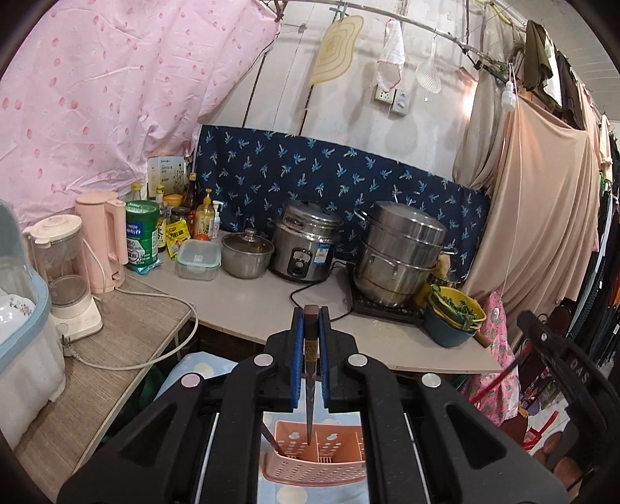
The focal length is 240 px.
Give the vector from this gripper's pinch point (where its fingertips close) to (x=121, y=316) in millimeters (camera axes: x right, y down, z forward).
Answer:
(-443, 118, 281)

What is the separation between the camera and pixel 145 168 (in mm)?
741

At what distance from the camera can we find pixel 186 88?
0.659 metres

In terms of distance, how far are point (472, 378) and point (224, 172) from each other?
143.9 centimetres

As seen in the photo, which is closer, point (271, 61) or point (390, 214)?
point (390, 214)

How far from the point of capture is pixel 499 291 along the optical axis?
37.97 inches

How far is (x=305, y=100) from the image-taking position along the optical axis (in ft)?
3.211

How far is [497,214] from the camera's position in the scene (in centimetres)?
85.5

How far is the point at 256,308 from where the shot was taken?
0.672 meters

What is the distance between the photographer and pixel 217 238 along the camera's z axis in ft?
3.308

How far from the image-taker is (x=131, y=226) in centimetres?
55.1

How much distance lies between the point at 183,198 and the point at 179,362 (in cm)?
72.1

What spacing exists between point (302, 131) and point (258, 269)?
684 mm

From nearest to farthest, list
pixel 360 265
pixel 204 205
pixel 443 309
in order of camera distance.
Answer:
pixel 443 309 < pixel 360 265 < pixel 204 205

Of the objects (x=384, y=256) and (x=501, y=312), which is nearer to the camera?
(x=384, y=256)

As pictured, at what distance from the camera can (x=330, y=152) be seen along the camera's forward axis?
951mm

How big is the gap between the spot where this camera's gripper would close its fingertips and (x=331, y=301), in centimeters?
70.6

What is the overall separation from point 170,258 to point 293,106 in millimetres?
865

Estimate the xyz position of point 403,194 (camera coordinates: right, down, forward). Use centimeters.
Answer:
(41.5, -25.8, 99.2)

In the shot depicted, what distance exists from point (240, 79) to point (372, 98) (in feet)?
2.153

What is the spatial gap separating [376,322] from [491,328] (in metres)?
0.601

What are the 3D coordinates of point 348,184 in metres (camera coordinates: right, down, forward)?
(0.161, -0.290, 0.995)

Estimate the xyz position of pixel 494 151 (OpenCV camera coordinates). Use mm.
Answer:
(897, -491, 829)

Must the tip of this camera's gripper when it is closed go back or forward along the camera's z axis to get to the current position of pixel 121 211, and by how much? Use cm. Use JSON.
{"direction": "forward", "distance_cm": 27.3}

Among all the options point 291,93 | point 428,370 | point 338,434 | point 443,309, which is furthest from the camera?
point 291,93

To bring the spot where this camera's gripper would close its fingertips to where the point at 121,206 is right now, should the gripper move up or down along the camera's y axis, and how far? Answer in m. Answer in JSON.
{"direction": "up", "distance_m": 0.134}

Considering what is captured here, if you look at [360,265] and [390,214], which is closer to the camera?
[390,214]
